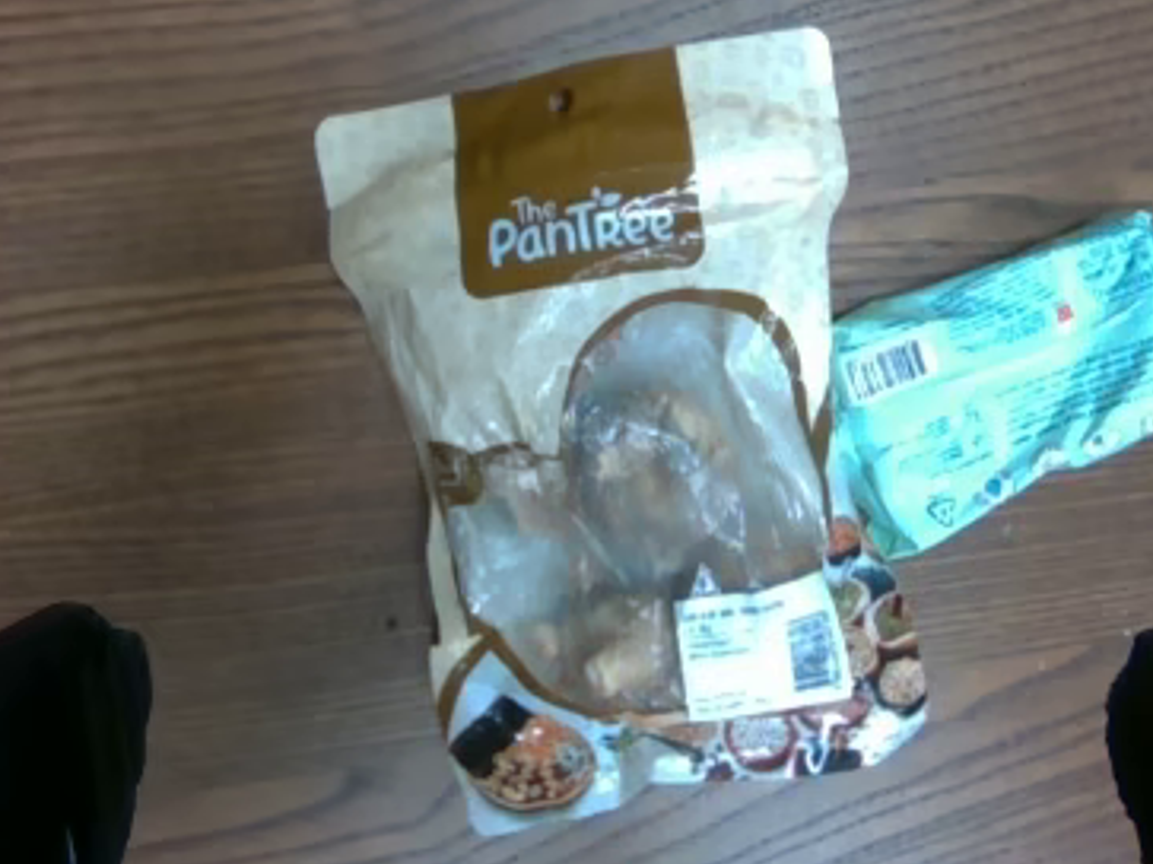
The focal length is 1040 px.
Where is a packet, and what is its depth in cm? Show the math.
Position in the image: (579, 211)
Endpoints: (565, 70), (697, 779)
Span in pixels = √((697 − 565)² + (779 − 70)²) = 721 px
Real span ≈ 21.4 cm
Depth = focal length × real span / span in pixels = 1040 × 21.4 / 721 = 30.9 cm
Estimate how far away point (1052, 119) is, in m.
0.340
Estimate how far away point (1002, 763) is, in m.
0.355
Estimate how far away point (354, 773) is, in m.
0.330
